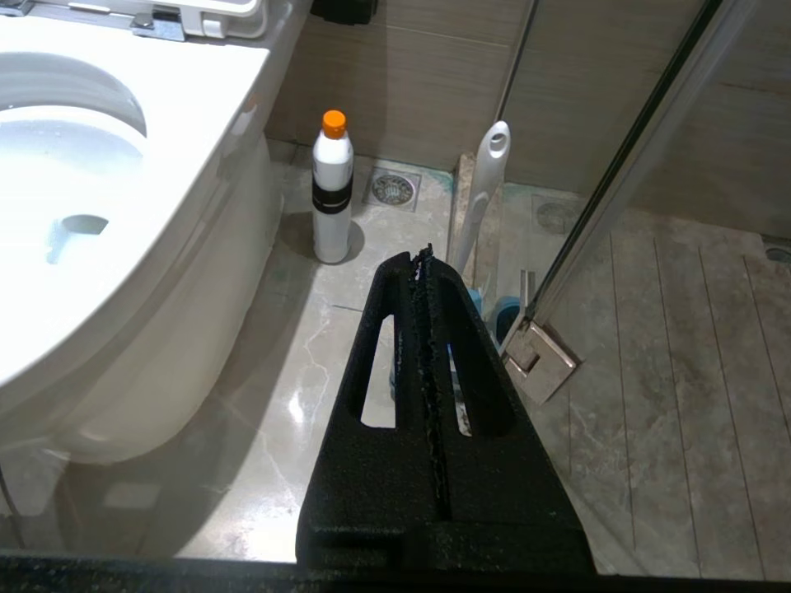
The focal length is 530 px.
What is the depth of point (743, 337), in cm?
85.7
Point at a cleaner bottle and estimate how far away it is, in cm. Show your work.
Position in the image: (332, 193)
Endpoints: (311, 186), (352, 186)
Span in the image = 352 - 311 = 41 px
Physical span ≈ 5.9 cm
Distance = focal length · physical span / span in the image = 530 · 5.9 / 41 = 76.3 cm
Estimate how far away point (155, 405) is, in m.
0.678
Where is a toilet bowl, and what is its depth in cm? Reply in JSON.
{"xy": [39, 248], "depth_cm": 61.7}
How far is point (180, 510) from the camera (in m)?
0.683
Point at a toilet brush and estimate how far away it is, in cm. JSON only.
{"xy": [484, 189], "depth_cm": 48.7}
